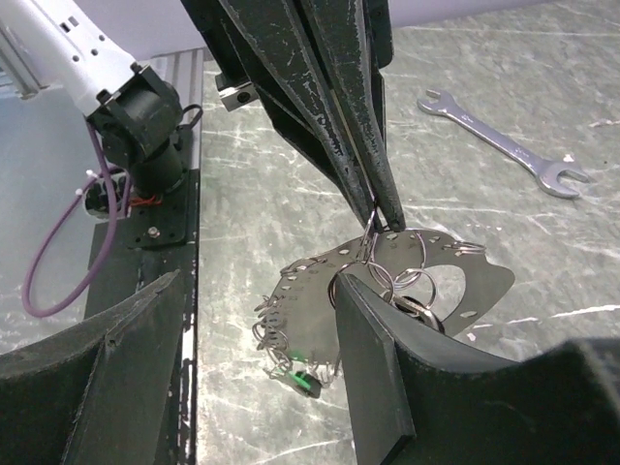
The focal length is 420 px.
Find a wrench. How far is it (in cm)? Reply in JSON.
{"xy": [546, 170], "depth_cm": 46.5}
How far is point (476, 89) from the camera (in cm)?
56.7
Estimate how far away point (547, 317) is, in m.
0.380
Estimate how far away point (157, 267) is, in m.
0.465
